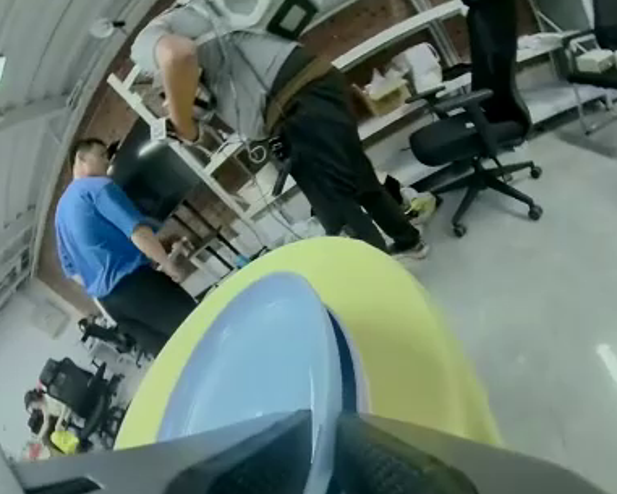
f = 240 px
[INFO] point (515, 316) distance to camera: 671 mm
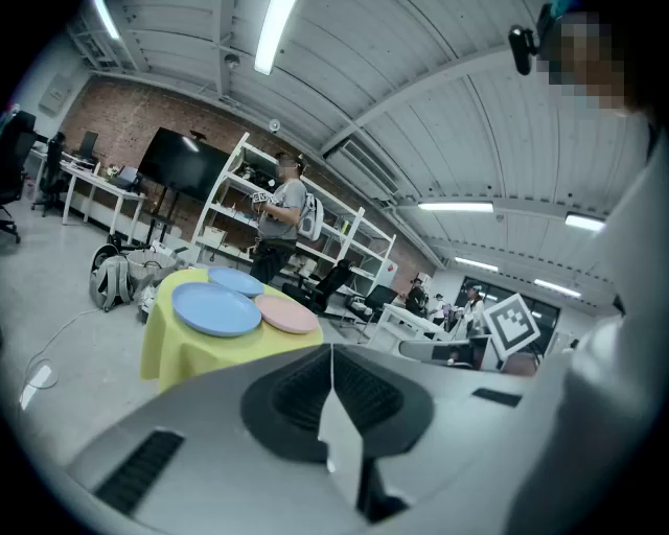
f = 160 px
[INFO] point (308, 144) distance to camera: 2307 mm
